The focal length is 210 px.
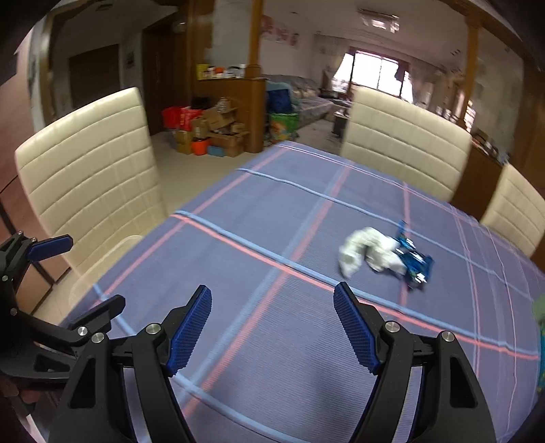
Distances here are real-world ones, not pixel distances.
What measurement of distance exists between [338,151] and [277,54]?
8.175 ft

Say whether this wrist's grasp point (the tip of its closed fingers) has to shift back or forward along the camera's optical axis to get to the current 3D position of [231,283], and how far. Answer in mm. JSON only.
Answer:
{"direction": "forward", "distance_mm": 88}

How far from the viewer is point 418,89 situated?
329.7 cm

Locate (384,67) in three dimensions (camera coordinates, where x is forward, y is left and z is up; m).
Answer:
(3.502, -2.852, 4.167)

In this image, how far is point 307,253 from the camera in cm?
25.5

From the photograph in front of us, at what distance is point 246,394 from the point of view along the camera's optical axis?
13.6 centimetres

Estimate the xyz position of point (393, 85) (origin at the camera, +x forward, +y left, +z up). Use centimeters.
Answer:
(368.4, -308.7, 373.8)

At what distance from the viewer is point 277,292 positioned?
8.39 inches

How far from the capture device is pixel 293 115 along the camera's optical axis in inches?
90.94

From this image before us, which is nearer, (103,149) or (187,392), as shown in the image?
(187,392)

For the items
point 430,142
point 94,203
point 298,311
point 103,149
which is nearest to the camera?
point 298,311

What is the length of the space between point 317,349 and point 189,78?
9.010 ft

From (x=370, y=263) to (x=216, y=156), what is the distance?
2.232m

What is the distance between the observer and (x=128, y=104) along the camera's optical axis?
372 millimetres

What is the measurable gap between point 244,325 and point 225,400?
0.076 meters

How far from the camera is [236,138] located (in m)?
2.031

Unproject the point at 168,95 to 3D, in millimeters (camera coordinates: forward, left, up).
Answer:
(2234, 1481, 1935)

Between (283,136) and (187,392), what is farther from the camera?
(283,136)

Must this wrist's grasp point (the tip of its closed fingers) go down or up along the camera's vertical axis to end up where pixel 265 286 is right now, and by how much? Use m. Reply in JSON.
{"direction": "down", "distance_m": 0.021}

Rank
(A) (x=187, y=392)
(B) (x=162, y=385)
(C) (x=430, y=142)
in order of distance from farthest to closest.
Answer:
(C) (x=430, y=142) → (A) (x=187, y=392) → (B) (x=162, y=385)

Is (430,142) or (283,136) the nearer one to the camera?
(430,142)

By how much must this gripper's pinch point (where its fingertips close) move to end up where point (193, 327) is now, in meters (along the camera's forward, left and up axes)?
(-0.042, 0.038, -0.009)

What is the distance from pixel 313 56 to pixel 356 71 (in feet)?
3.966

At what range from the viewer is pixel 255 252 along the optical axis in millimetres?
250

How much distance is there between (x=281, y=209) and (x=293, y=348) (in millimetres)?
201

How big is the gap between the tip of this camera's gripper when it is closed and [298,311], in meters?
0.085

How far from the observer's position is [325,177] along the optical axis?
1.305ft
